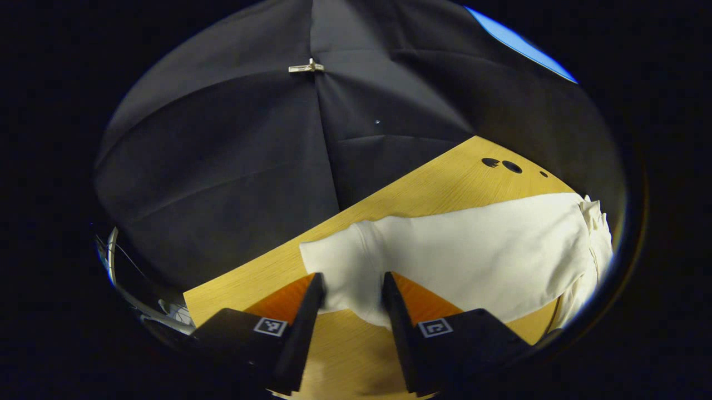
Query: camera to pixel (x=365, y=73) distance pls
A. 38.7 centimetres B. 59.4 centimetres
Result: A.
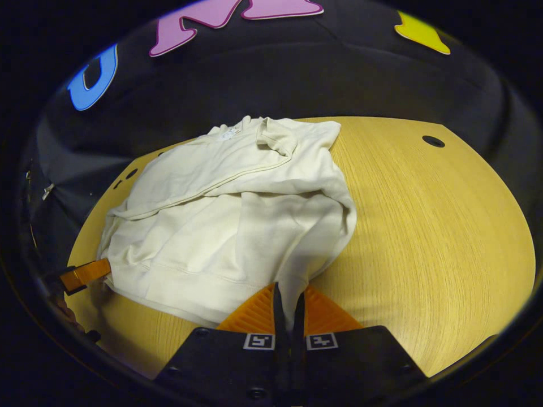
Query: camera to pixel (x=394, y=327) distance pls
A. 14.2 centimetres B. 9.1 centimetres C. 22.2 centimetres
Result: B.
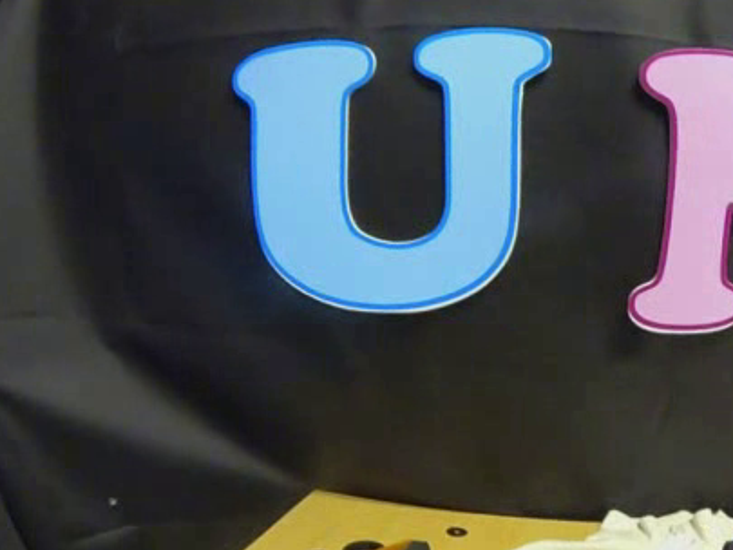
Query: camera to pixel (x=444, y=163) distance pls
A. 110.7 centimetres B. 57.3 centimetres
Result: B.
